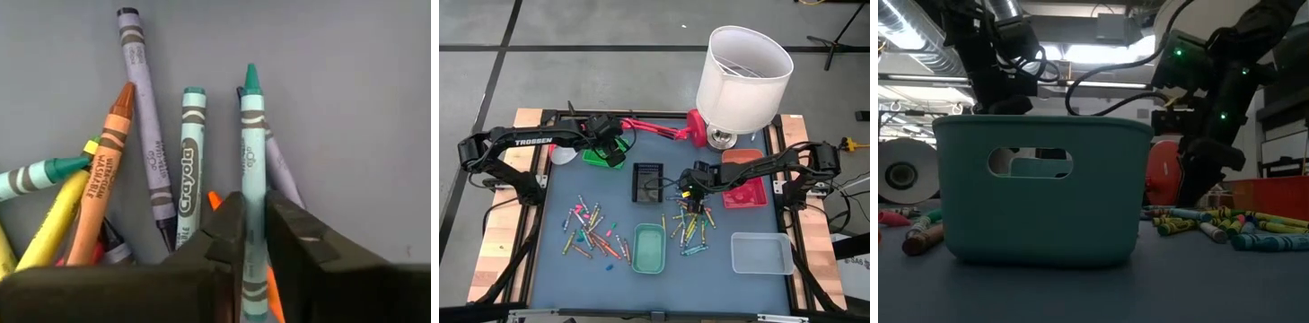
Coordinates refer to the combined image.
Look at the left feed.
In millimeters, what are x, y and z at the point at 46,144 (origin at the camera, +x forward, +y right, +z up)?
(110, -63, 6)

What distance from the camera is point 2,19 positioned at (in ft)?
0.361

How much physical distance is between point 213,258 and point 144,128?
0.202 ft

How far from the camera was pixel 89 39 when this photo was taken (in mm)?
113

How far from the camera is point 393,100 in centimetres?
12.4

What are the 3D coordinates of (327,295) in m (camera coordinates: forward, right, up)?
(0.056, 0.022, -0.026)

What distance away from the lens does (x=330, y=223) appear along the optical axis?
12.0cm

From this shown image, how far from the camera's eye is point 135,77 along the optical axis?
10.9 centimetres

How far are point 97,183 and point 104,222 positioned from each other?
0.055ft

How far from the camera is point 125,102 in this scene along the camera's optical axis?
0.345 feet

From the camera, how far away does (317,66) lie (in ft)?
0.398

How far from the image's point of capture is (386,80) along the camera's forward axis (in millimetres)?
124

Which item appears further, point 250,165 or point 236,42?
point 236,42

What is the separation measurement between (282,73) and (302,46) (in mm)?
15

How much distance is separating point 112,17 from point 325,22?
87mm

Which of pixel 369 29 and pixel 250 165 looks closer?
pixel 250 165
